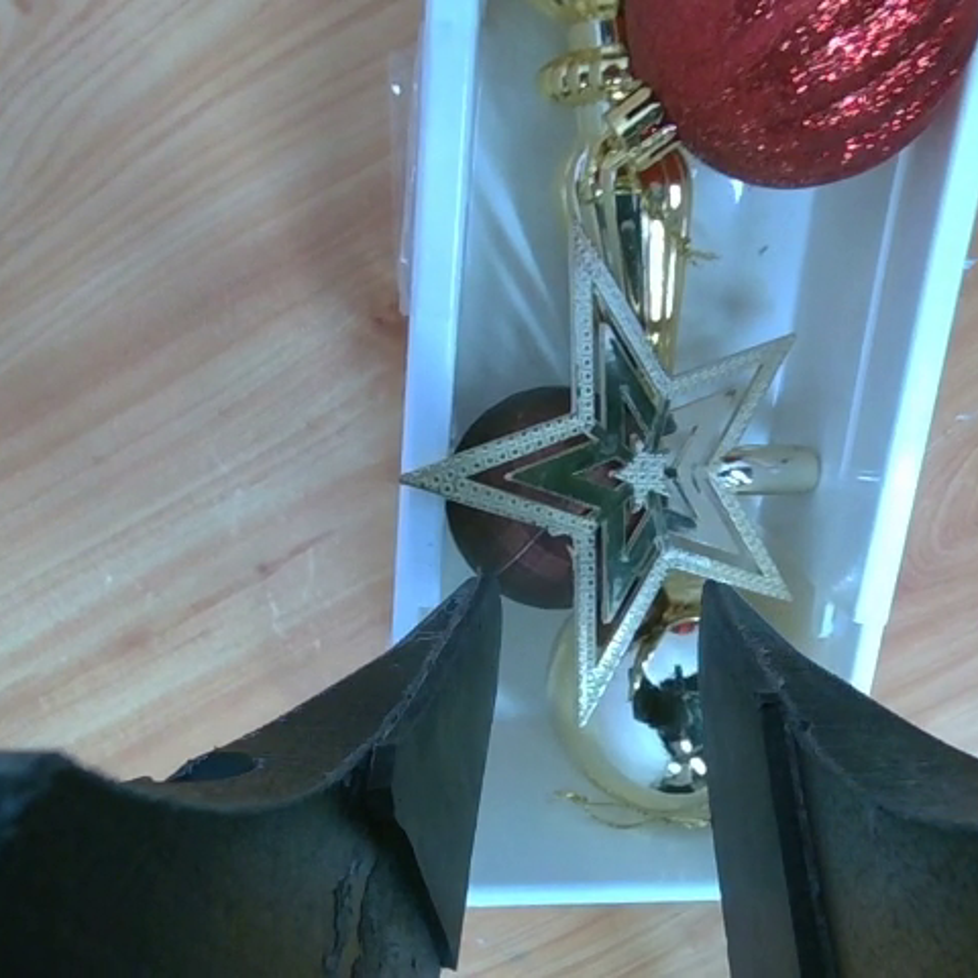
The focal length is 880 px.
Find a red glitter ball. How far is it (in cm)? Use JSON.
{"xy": [795, 82], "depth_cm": 13.1}
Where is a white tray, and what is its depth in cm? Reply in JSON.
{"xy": [838, 269], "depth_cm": 19.0}
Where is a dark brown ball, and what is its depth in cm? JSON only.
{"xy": [508, 549], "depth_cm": 17.4}
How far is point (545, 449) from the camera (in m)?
0.162
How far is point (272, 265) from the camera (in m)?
0.197
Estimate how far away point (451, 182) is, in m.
0.139
